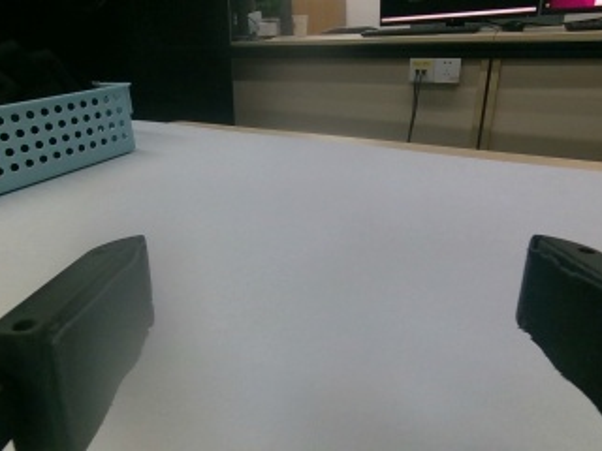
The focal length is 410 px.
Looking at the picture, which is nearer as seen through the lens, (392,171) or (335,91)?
(392,171)

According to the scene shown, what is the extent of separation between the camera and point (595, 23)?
128.8 centimetres

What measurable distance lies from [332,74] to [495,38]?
57.0 cm

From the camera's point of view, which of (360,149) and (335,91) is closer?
(360,149)

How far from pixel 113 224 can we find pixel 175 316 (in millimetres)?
148

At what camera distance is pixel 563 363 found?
81 millimetres

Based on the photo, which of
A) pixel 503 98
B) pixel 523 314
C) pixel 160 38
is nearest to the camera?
pixel 523 314

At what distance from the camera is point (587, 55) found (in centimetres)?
118.2

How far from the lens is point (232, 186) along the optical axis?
1.309 ft

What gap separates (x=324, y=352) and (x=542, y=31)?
4.714 ft

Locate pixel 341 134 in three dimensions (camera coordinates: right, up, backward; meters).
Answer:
(0.162, 0.368, -1.649)

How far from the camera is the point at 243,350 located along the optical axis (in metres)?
0.204

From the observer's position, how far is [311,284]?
250 millimetres

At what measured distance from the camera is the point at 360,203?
34.9cm

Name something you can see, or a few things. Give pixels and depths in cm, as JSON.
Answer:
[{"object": "basket", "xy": [15, 153], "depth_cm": 40.6}]

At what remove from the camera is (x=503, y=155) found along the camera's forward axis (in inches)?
20.05

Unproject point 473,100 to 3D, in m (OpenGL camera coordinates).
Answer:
(0.581, 0.423, -1.379)

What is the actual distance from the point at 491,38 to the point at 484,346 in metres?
1.341
